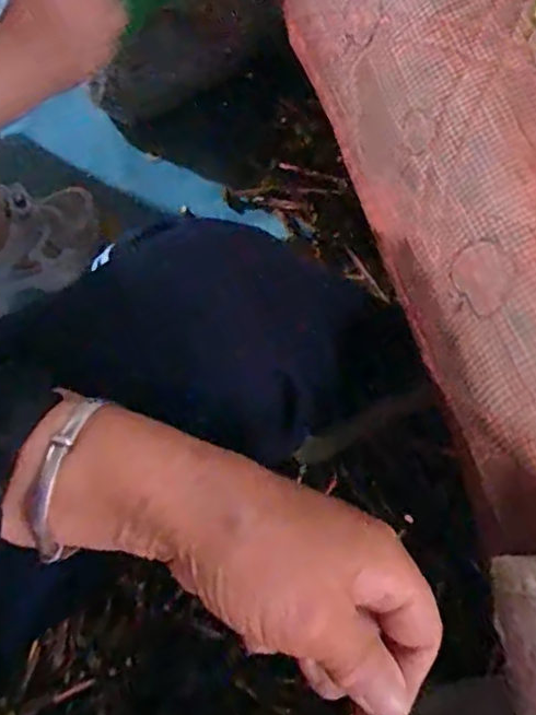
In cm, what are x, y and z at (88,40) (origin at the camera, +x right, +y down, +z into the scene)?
(-12.6, -22.5, 42.1)

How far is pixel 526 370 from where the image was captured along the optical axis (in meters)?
0.312

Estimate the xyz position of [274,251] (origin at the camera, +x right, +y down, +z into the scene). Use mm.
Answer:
(10, -145, 817)

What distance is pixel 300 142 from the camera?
787 mm

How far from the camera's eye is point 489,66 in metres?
0.332

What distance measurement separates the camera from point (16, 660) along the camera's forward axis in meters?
0.626

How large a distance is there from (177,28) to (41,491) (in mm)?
643

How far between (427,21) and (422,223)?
0.398 ft

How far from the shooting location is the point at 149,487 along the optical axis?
24.1 centimetres

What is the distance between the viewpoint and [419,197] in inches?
14.22

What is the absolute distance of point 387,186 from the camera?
38.9 centimetres

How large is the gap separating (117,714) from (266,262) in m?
0.482

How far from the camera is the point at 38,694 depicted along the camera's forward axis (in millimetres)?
626

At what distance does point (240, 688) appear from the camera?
2.237 ft

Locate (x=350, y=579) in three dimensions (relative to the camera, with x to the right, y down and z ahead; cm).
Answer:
(3.0, 7.4, 24.7)
